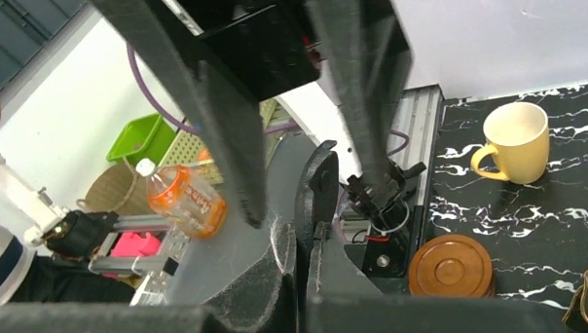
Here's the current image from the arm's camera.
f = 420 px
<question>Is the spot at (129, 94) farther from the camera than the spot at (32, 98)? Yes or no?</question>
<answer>yes</answer>
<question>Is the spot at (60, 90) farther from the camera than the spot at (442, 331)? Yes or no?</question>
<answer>yes</answer>
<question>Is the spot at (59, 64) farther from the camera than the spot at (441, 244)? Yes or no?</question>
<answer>yes</answer>
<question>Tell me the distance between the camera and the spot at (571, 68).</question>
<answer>around 0.7 metres</answer>
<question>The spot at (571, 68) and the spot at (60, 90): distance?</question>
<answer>around 2.3 metres</answer>
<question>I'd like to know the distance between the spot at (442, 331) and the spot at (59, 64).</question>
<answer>around 2.6 metres</answer>
